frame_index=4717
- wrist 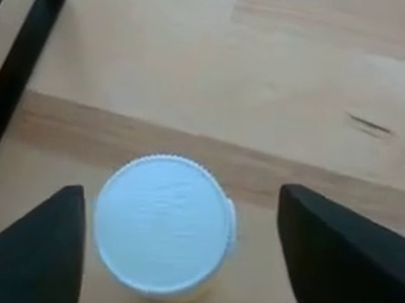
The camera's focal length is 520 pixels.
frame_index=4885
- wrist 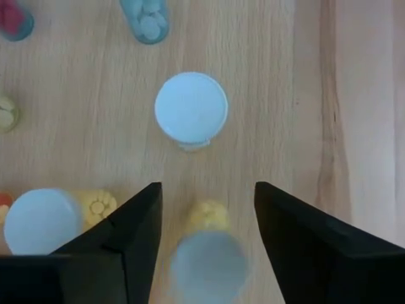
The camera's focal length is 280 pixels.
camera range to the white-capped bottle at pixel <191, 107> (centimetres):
9.7
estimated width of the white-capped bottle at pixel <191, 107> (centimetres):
2.6
